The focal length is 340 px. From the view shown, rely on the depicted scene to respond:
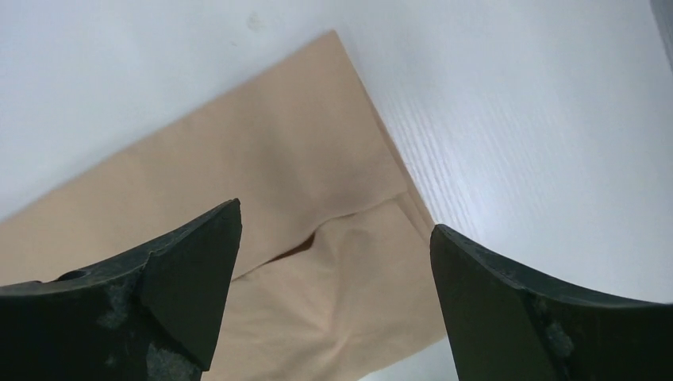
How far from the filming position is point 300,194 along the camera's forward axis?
0.259 m

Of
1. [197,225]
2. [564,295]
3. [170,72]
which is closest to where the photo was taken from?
[564,295]

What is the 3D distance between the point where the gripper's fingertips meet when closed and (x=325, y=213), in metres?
0.111

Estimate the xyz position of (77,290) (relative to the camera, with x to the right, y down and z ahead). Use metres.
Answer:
(-0.047, 0.018, 0.061)

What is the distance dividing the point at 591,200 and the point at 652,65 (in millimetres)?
105

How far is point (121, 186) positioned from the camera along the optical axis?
0.260 meters

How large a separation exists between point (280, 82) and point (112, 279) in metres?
0.205

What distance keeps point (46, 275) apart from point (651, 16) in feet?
1.622

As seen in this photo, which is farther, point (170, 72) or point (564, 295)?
point (170, 72)

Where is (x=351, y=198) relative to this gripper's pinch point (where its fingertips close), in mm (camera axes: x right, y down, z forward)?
(13, -12, 110)

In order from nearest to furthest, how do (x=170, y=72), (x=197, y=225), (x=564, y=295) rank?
1. (x=564, y=295)
2. (x=197, y=225)
3. (x=170, y=72)

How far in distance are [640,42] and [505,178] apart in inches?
5.34

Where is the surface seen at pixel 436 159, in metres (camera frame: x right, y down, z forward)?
(0.073, -0.024, 0.255)

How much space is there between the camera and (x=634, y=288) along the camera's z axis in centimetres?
26.3

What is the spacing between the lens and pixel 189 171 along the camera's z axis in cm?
25.9

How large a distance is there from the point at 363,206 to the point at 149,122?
173 millimetres

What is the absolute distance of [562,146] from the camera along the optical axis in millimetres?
253

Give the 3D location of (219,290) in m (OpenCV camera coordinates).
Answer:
(-0.044, 0.036, 0.127)

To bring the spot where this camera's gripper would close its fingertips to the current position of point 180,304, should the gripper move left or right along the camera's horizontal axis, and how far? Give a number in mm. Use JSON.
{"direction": "left", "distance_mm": 42}

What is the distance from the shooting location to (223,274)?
0.132 metres

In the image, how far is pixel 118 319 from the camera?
69mm

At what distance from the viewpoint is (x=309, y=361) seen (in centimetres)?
27.1

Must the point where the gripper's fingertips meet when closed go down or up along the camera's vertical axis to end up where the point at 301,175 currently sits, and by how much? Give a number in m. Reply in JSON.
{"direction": "up", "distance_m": 0.029}

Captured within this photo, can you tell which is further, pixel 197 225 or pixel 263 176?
pixel 263 176

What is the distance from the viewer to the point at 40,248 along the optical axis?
10.46 inches

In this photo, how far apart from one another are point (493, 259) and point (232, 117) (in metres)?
0.211
